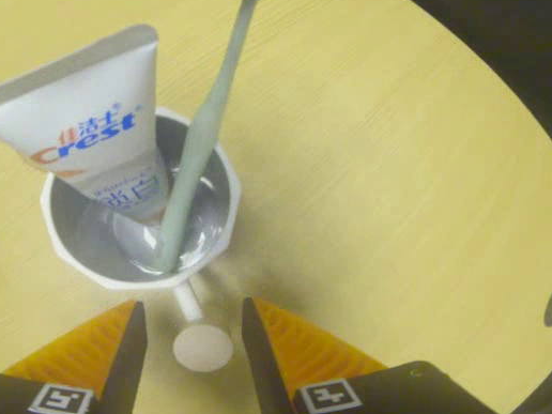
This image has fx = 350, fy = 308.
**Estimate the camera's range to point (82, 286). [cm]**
20 centimetres, roughly.

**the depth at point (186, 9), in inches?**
I'd say 10 inches.

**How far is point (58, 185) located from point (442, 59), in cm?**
The distance is about 36 centimetres.

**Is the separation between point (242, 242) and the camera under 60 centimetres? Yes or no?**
yes

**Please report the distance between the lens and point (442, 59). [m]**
Approximately 0.30 metres.

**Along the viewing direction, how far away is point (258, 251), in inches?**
Roughly 9 inches from the viewpoint.

